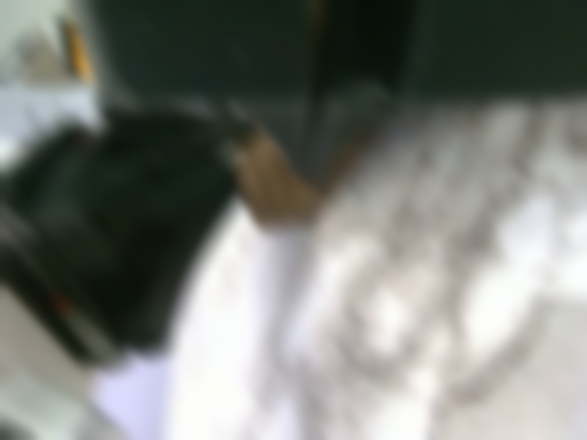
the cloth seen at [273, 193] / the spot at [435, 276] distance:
83 millimeters
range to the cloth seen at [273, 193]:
155 millimeters
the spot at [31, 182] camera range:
118 millimeters
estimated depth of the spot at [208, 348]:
315 millimeters
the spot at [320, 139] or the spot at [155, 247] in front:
The spot at [320, 139]
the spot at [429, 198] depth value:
95 millimeters
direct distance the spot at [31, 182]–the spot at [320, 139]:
97 millimeters
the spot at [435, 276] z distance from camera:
88 millimeters
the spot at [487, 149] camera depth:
80 millimeters
